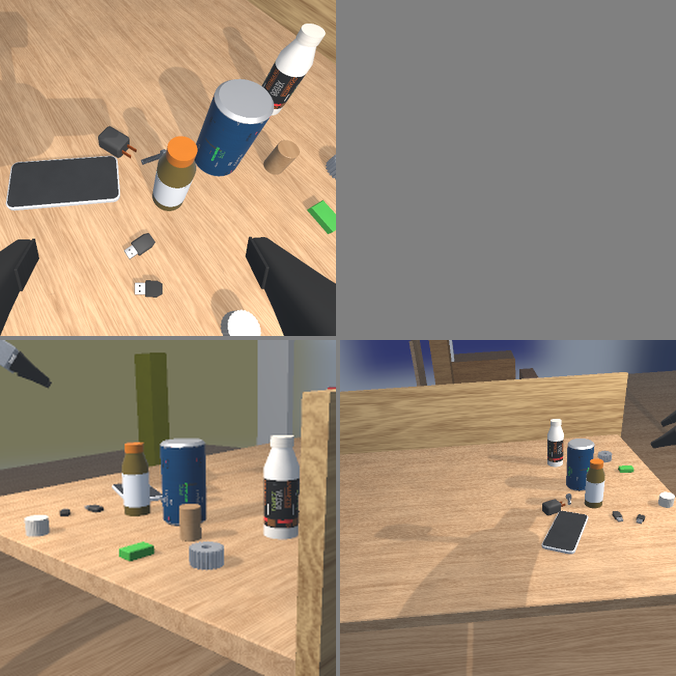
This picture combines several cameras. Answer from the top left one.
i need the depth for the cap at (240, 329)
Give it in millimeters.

277 mm from the camera.

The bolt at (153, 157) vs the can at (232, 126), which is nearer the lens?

That would be the can.

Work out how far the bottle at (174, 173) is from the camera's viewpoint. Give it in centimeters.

Roughly 28.3 cm from the viewpoint.

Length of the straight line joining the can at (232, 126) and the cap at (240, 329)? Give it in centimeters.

Around 20.8 cm.

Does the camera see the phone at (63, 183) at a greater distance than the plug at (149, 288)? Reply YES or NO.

YES.

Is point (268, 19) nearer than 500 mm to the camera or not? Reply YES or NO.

NO.

